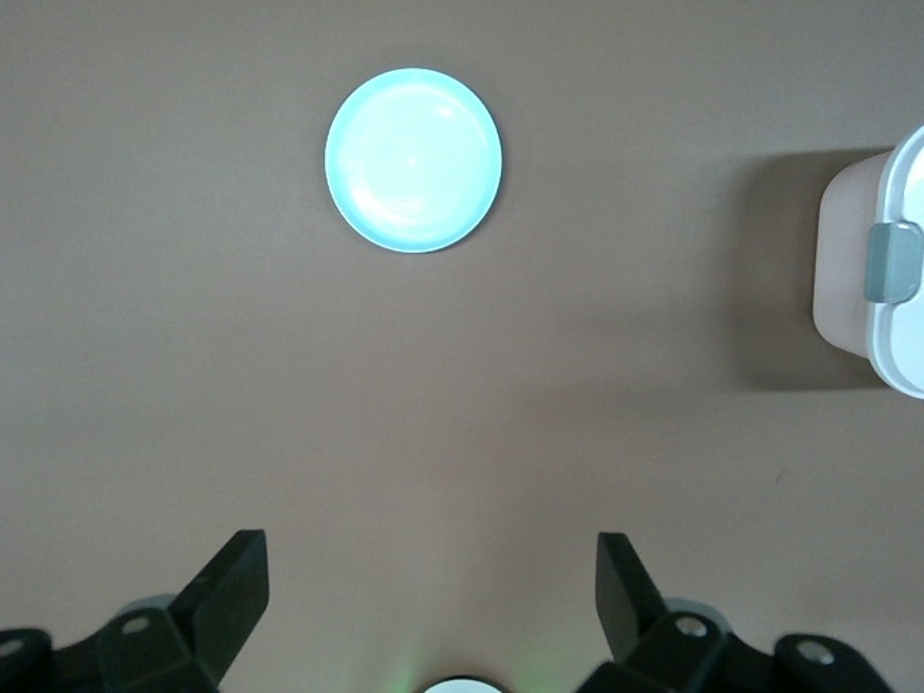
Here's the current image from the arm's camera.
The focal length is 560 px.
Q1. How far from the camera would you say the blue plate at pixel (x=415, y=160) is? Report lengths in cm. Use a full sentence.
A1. From the lens, the blue plate at pixel (x=415, y=160) is about 59.4 cm away.

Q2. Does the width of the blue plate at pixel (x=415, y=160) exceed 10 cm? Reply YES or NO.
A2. YES.

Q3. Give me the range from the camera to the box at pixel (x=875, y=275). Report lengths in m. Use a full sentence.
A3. The estimated depth of the box at pixel (x=875, y=275) from the camera is 0.460 m.

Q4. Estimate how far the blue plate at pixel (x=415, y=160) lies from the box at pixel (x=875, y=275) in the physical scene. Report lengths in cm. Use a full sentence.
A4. Taking depth into account, the box at pixel (x=875, y=275) and the blue plate at pixel (x=415, y=160) are 43.9 cm apart.

